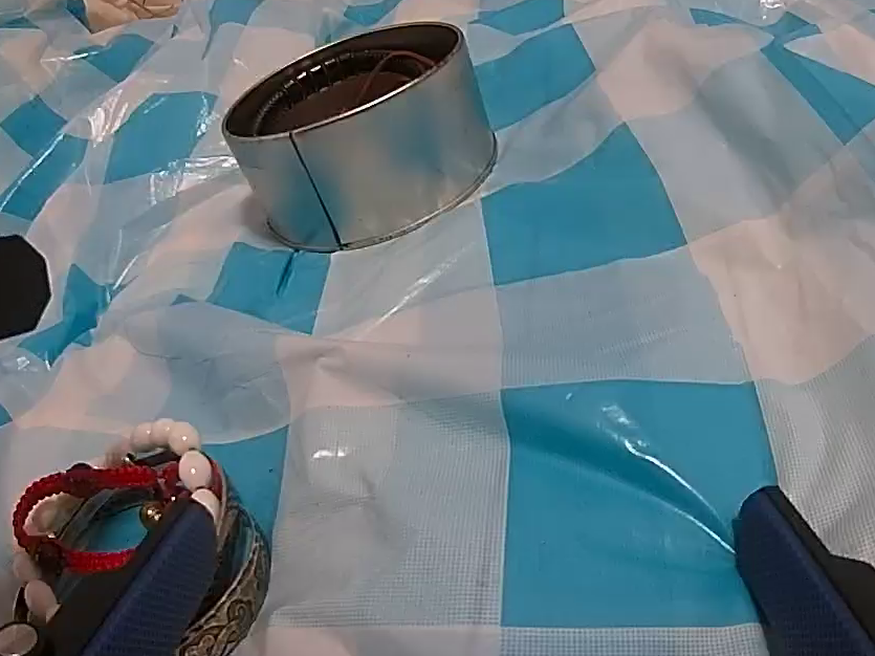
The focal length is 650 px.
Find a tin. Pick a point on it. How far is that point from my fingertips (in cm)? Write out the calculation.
Where the fingertips would meet: pixel (482, 503), depth ≈ 12.9 cm
Tin: pixel (365, 135), depth ≈ 20.3 cm
Ahead = object depth − fingertip depth = 20.3 − 12.9 = 7.4 cm
Right of the fingertips ≈ -3.8 cm
Down from the fingertips ≈ -9.8 cm
Total distance = √(ahead² + right² + down²) = √(7.4² + (-3.8)² + (-9.8)²) = 12.9 cm
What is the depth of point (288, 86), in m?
0.26
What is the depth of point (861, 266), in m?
0.14
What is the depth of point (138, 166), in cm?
28.7
